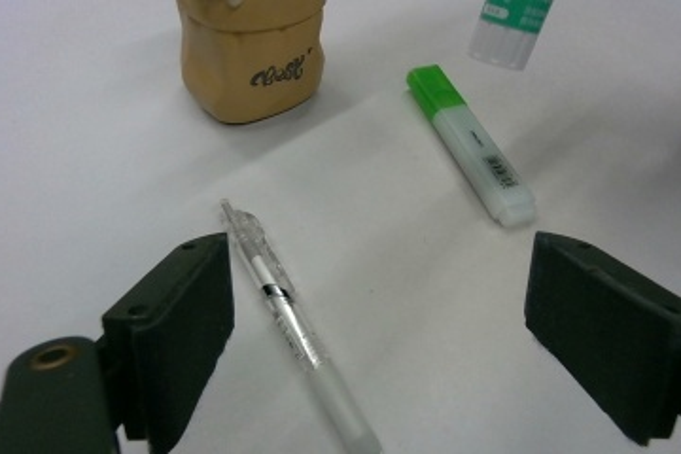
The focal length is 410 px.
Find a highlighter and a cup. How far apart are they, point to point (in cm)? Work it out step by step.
Highlighter: at (471, 144), depth ≈ 23.2 cm
Cup: at (252, 55), depth ≈ 20.5 cm
Difference in the image plane ≈ 12.5 cm
Depth difference = 23.2 - 20.5 = 2.7 cm
Straight-line distance = √(difference in the image plane² + depth difference²) = √(12.5² + 2.7²) = 12.8 cm
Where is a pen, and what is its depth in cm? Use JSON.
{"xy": [292, 328], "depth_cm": 17.2}
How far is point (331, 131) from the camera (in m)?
0.25
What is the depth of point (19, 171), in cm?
20.9
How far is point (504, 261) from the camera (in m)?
0.21
